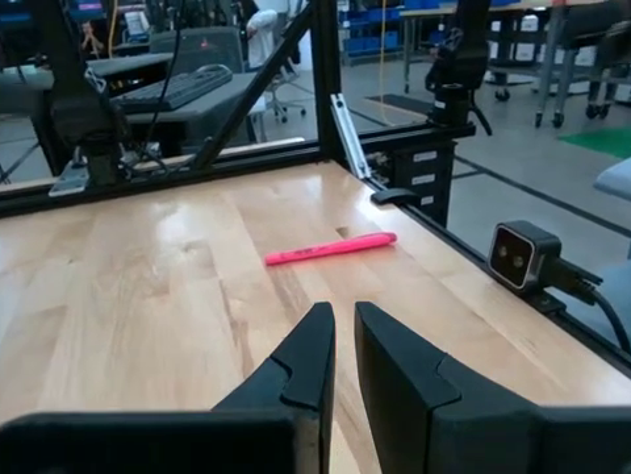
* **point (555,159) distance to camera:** 2.898 meters
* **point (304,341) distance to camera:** 0.081 meters
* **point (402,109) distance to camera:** 4.447 meters
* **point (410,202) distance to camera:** 0.552 meters
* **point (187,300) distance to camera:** 0.387 meters
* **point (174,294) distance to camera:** 0.397 meters
